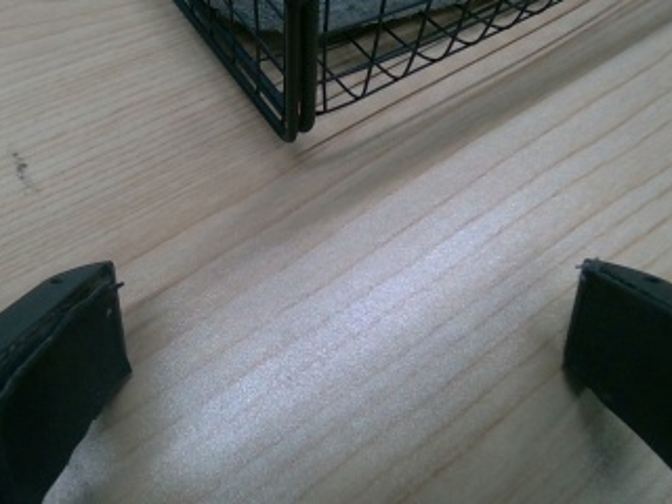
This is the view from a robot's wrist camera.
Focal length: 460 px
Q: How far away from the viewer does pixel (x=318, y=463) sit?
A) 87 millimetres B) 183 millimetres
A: A)
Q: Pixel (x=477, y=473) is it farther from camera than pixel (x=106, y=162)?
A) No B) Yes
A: A)
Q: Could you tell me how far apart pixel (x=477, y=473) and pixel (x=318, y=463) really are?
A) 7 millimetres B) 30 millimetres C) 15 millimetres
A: B)
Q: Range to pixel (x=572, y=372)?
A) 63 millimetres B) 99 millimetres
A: B)
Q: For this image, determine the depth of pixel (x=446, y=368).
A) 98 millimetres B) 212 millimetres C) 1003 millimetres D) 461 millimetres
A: A)
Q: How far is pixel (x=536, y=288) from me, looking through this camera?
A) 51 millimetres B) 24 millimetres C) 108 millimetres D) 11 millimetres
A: C)
